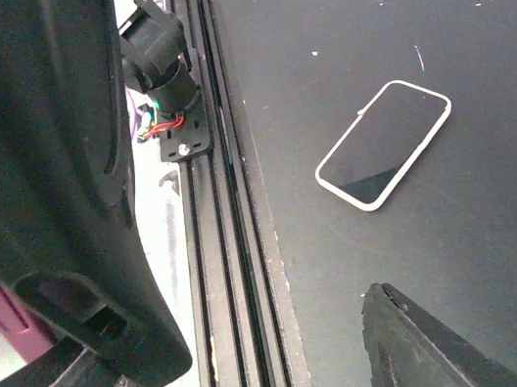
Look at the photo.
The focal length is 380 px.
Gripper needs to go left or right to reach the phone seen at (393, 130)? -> right
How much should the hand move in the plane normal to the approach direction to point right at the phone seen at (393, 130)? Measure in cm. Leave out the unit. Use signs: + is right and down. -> (15, 7)
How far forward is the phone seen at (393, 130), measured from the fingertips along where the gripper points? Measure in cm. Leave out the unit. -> 32
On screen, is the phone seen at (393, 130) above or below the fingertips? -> above
